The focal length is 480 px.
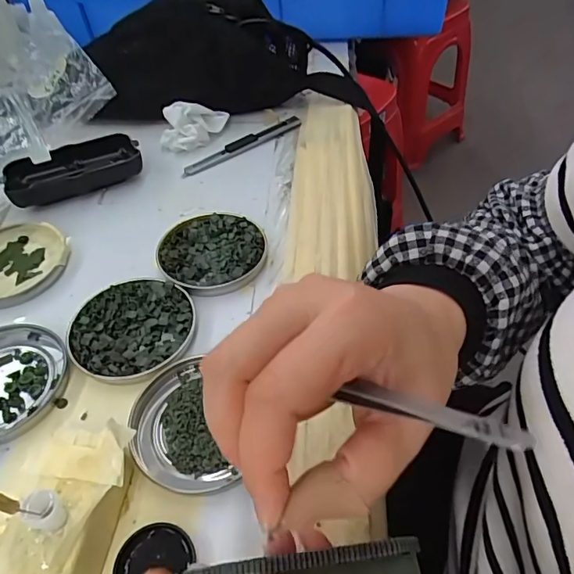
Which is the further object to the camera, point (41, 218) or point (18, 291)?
point (41, 218)

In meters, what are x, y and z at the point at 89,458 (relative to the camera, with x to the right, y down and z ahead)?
(-0.092, 0.080, 0.222)

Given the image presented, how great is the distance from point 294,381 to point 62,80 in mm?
458

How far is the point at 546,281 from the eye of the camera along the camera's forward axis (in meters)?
0.32

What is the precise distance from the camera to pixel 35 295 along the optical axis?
1.103 ft

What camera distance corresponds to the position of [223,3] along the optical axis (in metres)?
0.46

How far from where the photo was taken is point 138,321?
1.030 ft

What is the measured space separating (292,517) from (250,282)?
20.3 centimetres

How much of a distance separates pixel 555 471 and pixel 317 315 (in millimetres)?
132

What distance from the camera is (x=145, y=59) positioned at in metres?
0.49

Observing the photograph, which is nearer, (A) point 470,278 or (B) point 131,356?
(A) point 470,278

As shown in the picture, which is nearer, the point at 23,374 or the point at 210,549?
the point at 210,549

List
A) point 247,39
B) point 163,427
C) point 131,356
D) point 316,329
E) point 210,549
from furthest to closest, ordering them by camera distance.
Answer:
point 247,39
point 131,356
point 163,427
point 210,549
point 316,329

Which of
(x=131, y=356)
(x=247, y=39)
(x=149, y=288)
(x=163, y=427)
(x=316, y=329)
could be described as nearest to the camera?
(x=316, y=329)

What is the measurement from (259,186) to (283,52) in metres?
0.17

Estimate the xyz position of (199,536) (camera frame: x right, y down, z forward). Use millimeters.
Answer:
(-42, 119, 228)

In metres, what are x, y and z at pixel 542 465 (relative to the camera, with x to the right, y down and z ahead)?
(0.113, 0.079, 0.212)

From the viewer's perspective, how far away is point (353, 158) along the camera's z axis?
436 mm

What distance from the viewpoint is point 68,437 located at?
23.2cm

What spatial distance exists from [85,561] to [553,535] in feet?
0.65

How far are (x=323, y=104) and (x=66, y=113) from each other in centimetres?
25.9

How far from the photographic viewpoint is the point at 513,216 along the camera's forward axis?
1.080 ft

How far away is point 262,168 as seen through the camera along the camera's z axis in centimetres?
43.9
